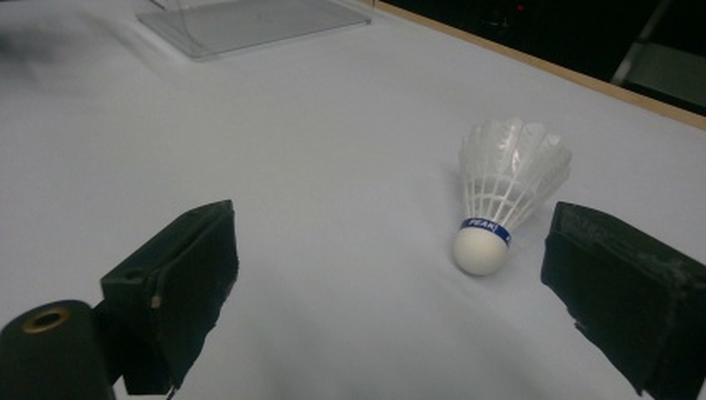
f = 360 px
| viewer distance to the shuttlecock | 184 mm. |
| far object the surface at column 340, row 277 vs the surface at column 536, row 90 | The surface at column 536, row 90. |
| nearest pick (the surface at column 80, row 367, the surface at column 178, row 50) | The surface at column 80, row 367. |
